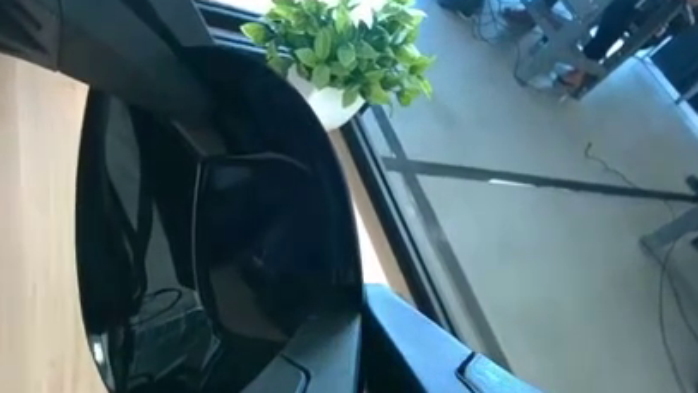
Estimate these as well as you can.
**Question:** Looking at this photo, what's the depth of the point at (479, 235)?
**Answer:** 217.7 cm

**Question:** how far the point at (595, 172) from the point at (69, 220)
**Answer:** 315.1 cm

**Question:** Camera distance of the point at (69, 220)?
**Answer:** 37.9 cm

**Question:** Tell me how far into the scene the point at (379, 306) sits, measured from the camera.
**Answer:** 9.2 cm

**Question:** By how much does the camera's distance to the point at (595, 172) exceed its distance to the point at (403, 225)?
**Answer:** 257.4 cm

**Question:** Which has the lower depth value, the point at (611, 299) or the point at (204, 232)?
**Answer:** The point at (204, 232)

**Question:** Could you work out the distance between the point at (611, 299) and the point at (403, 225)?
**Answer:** 218.0 cm

